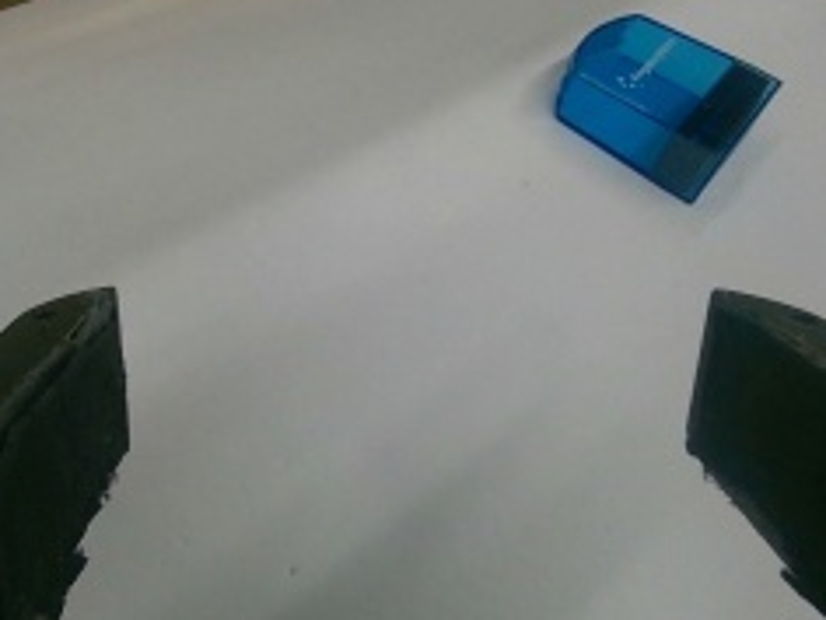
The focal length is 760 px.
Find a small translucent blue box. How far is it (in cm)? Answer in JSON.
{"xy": [666, 99], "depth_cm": 23.9}
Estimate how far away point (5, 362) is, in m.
0.08
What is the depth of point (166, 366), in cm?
18.8
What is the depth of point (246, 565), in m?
0.16
